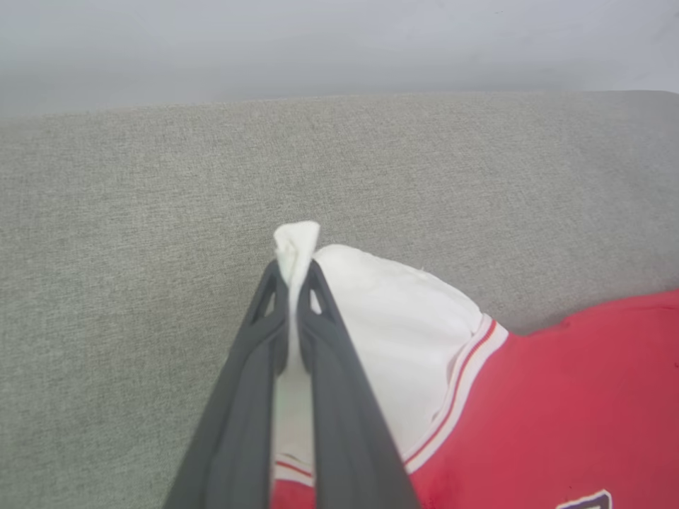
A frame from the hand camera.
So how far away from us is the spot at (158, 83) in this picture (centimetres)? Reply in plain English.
That's 36.8 centimeters.
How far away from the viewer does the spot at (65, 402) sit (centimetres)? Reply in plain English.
The spot at (65, 402) sits about 14.9 centimeters away.
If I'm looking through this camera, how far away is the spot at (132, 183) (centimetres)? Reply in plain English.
Approximately 19.8 centimeters.
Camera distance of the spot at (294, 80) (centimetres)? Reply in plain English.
The depth is 41.8 centimeters.
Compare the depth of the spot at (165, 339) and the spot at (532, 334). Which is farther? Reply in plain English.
It's the spot at (532, 334).
